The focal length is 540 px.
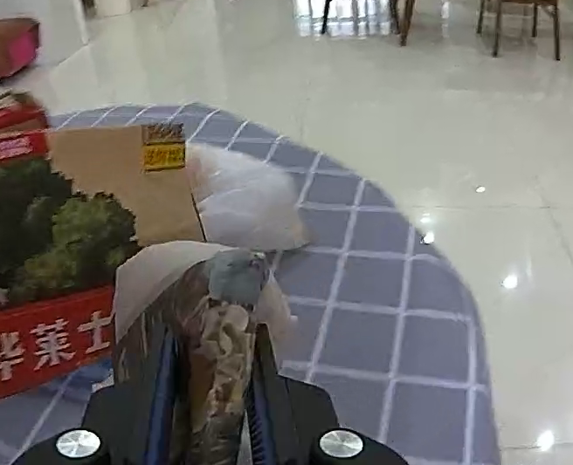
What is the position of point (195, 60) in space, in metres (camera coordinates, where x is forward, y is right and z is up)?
(2.739, -0.471, 0.915)

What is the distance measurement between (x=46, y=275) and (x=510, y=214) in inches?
58.53

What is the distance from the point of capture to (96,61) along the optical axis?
9.475 ft

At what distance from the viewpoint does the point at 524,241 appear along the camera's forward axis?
4.512ft

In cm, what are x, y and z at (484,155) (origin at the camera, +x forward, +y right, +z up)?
(174.9, 68.1, 25.4)

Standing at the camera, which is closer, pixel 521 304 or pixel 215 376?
pixel 215 376

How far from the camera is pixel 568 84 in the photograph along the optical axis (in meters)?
2.263

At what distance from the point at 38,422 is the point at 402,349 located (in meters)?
0.154

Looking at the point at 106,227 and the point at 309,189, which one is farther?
the point at 309,189

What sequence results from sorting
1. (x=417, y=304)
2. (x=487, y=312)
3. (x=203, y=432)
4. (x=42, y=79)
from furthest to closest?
(x=42, y=79) > (x=487, y=312) > (x=417, y=304) > (x=203, y=432)

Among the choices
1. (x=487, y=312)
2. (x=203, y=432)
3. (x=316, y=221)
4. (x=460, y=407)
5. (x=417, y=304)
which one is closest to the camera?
(x=203, y=432)

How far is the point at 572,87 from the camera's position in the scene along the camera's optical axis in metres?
2.222

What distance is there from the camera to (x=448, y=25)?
3.003 meters

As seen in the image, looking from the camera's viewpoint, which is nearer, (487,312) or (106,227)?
(106,227)

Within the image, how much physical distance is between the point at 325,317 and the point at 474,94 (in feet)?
7.159

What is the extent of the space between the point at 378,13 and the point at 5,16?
2341 mm

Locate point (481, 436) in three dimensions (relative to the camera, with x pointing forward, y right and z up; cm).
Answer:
(18.8, 7.7, -7.8)

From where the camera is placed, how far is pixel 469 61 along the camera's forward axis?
249.5cm

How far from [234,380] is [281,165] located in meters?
0.258

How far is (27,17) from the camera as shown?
9.267ft

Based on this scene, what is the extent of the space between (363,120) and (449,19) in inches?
62.93

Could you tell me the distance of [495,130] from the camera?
1901 millimetres

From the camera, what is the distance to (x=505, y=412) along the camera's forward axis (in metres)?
0.954
